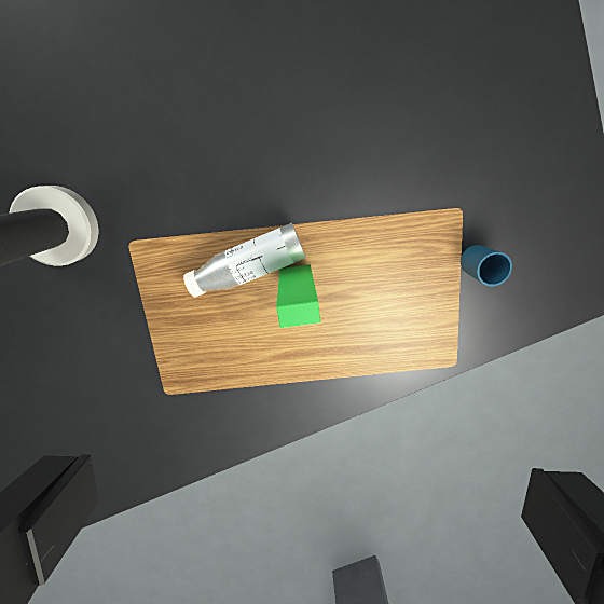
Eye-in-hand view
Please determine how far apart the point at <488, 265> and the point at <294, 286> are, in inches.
10

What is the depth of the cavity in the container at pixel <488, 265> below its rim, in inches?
2

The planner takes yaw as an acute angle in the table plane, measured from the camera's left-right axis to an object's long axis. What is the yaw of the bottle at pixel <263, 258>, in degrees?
22

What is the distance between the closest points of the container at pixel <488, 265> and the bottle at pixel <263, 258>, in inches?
8

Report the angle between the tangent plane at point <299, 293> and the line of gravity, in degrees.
0

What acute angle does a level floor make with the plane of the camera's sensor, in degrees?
19

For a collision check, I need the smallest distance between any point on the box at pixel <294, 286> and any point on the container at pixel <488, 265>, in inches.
7

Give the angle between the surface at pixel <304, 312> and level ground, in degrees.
0

